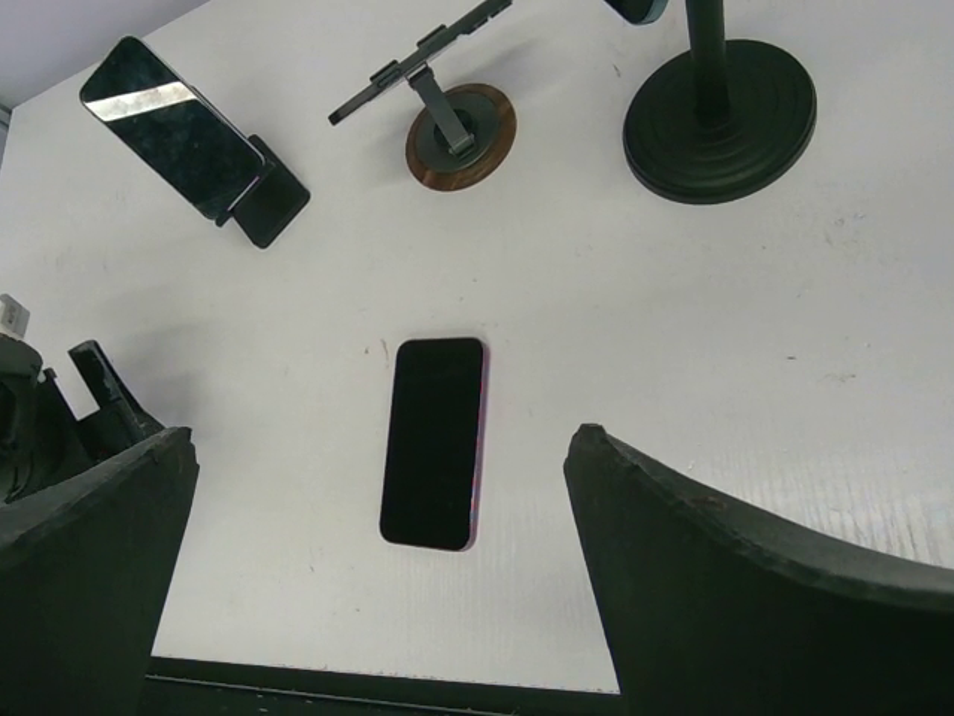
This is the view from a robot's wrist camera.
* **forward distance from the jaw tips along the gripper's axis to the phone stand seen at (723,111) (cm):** 29.6
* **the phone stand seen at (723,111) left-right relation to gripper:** right
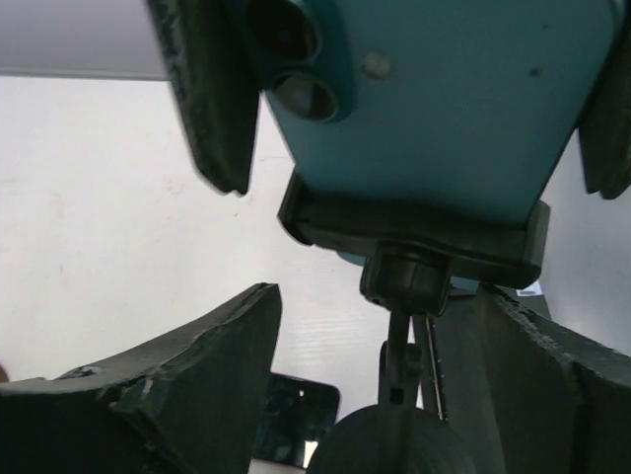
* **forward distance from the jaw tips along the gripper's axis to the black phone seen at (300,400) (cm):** 5.1
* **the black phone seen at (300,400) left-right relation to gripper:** left
